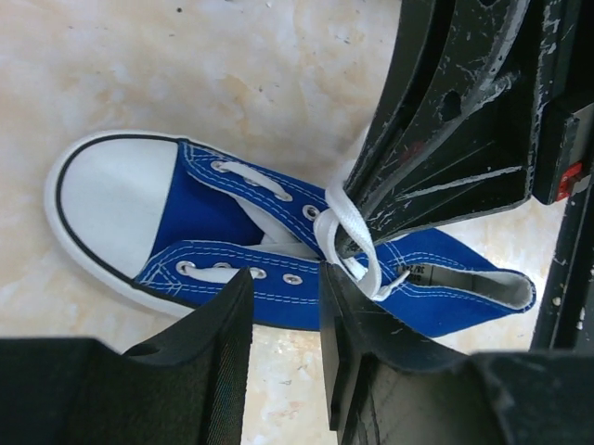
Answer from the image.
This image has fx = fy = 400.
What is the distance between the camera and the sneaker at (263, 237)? Estimated at 197mm.
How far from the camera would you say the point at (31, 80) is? Roughly 212mm.
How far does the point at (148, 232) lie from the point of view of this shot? Maybe 187mm.
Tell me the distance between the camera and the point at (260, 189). Depth: 189mm.
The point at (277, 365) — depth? The point at (277, 365) sits about 244mm away.
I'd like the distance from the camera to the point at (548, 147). Looks like 134mm.
